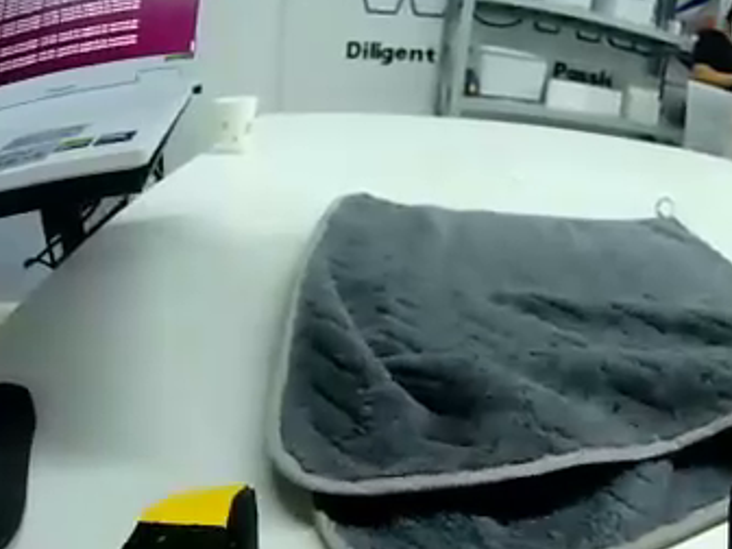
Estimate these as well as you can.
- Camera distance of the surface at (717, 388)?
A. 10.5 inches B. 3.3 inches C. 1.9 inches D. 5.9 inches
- D
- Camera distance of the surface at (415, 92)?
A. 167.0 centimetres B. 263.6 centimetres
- B
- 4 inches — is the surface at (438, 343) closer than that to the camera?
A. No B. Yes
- A
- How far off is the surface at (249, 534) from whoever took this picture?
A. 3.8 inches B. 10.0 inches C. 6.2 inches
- A
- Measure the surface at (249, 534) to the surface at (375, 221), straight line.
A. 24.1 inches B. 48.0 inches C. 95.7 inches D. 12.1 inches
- D
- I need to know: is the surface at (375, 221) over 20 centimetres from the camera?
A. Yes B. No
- A
